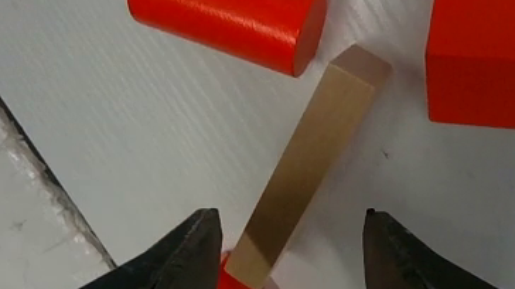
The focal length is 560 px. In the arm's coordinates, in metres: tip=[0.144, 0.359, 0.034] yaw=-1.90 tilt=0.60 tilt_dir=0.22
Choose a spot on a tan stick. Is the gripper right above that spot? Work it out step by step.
Tan stick: at (311, 153)
Going straight down, the gripper lands at: (295, 213)
Gap right in the image ≈ 0.004 m
Gap up in the image ≈ 0.018 m
Image right, in the arm's axes = (cos(yaw), sin(yaw)) = (cos(-1.90), sin(-1.90)) = (-0.323, -0.946)
Image up, in the arm's axes = (-sin(yaw), cos(yaw)) = (0.946, -0.323)
Move = gap right * image right + gap up * image up = 0.004 * (-0.323, -0.946) + 0.018 * (0.946, -0.323) = (0.016, -0.010) m
Target = tip + move = (0.144, 0.359) + (0.016, -0.010) = (0.160, 0.349) m
Distance to move = sqrt(0.016^2 + (-0.010)^2) = 0.019 m
Lined up (within 0.02 m)? 0.019 < 0.02, so yes
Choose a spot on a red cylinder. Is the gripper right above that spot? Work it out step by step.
Red cylinder: at (227, 7)
Going straight down, the gripper lands at: (295, 213)
Gap right in the image ≈ -0.018 m
Gap up in the image ≈ 0.054 m
Image right, in the arm's axes = (cos(yaw), sin(yaw)) = (cos(-1.90), sin(-1.90)) = (-0.323, -0.946)
Image up, in the arm's axes = (-sin(yaw), cos(yaw)) = (0.946, -0.323)
Move = gap right * image right + gap up * image up = -0.018 * (-0.323, -0.946) + 0.054 * (0.946, -0.323) = (0.057, 0.000) m
Target = tip + move = (0.144, 0.359) + (0.057, 0.000) = (0.201, 0.359) m
Distance to move = sqrt(0.057^2 + 0.000^2) = 0.057 m
Lined up (within 0.02 m)? 0.057 >= 0.02, so no
